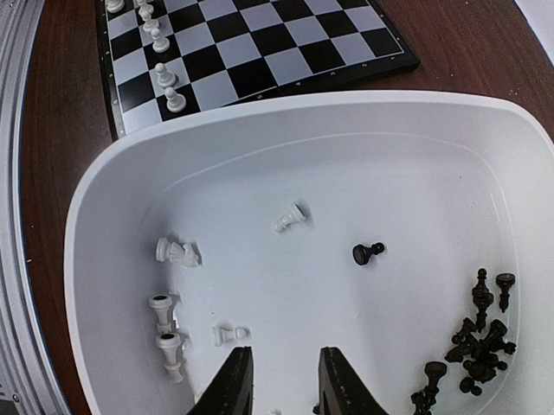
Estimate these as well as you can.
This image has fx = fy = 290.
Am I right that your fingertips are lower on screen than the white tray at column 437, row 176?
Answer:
Yes.
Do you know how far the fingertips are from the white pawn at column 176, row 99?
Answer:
7.7 in, roughly.
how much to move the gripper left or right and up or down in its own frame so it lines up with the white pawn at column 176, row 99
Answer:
To center the white pawn at column 176, row 99 on the tool axis, the gripper moves 3.3 in to the left and 3.1 in up.
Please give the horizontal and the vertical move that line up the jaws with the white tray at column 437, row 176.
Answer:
I'd say 5.2 in to the right and 0.7 in up.
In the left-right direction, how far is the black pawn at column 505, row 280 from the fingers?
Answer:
I'd say 7.8 in to the right.
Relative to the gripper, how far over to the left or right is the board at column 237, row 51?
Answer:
That's 1.5 in to the left.
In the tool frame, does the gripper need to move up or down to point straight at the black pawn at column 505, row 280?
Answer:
To aim directly at the black pawn at column 505, row 280, the end effector must shift, in its own frame, down.
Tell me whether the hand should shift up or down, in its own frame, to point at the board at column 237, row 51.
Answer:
To aim directly at the board at column 237, row 51, the end effector must shift, in its own frame, up.
